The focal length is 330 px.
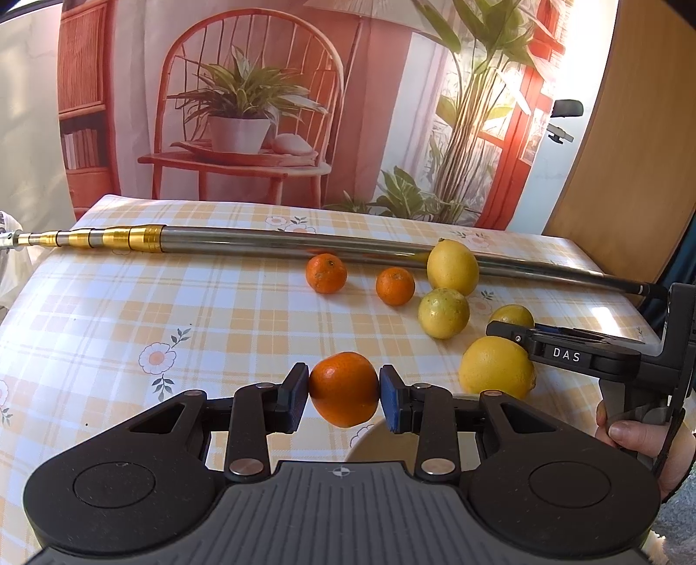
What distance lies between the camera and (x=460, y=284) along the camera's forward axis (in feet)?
1.000

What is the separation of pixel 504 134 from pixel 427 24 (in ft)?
1.021

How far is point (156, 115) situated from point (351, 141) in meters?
0.447

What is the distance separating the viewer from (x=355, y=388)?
13.4 centimetres

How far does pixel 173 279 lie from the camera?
285 mm

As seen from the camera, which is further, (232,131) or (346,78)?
(232,131)

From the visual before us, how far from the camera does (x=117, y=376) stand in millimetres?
196

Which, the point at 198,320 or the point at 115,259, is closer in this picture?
the point at 198,320

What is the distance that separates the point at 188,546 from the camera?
0.035 m

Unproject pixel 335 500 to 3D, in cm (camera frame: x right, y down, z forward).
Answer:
(-0.1, 3.8, 5.0)

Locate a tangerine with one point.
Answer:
(344,389)

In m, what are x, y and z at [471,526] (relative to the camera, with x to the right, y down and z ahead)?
(0.022, 0.040, 0.042)

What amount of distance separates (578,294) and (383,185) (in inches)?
19.46

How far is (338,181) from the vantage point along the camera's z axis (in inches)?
28.41

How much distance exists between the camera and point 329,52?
20.36 inches

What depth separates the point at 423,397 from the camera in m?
0.101

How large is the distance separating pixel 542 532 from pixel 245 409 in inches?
3.10

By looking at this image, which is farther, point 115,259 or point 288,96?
point 288,96
